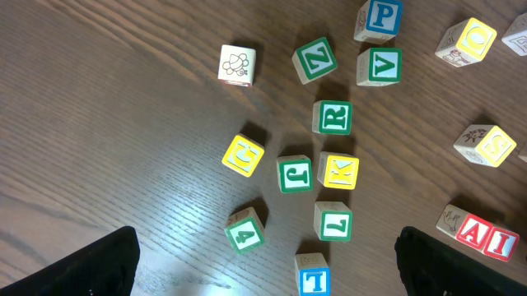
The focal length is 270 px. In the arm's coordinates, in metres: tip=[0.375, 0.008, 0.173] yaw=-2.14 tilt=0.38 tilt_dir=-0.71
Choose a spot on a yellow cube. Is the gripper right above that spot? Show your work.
Yellow cube: at (244, 153)
Spot straight below the gripper: (254, 171)
Gap right in the picture ≈ -0.010 m
Gap up in the picture ≈ 0.017 m
Picture right, in the arm's axes = (cos(yaw), sin(yaw)) = (cos(-2.14), sin(-2.14)) = (-0.539, -0.842)
Picture up, in the arm's axes = (-sin(yaw), cos(yaw)) = (0.842, -0.539)
Move = gap right × picture right + gap up × picture up = -0.010 × (-0.539, -0.842) + 0.017 × (0.842, -0.539) = (0.020, -0.001) m
Target = tip + move = (0.375, 0.008) + (0.020, -0.001) = (0.395, 0.007) m
Distance to move = √(0.020² + (-0.001)²) = 0.02002 m
Lined up (within 0.02 m)? 0.02002 ≥ 0.02, so no
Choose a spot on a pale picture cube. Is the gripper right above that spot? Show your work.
Pale picture cube: at (239, 57)
Spot straight below the gripper: (254, 171)
Gap right in the picture ≈ -0.014 m
Gap up in the picture ≈ 0.102 m
Picture right, in the arm's axes = (cos(yaw), sin(yaw)) = (cos(-2.14), sin(-2.14)) = (-0.539, -0.842)
Picture up, in the arm's axes = (-sin(yaw), cos(yaw)) = (0.842, -0.539)
Move = gap right × picture right + gap up × picture up = -0.014 × (-0.539, -0.842) + 0.102 × (0.842, -0.539) = (0.093, -0.043) m
Target = tip + move = (0.375, 0.008) + (0.093, -0.043) = (0.468, -0.035) m
Distance to move = √(0.093² + (-0.043)²) = 0.102 m
Lined up (within 0.02 m)? 0.102 ≥ 0.02, so no
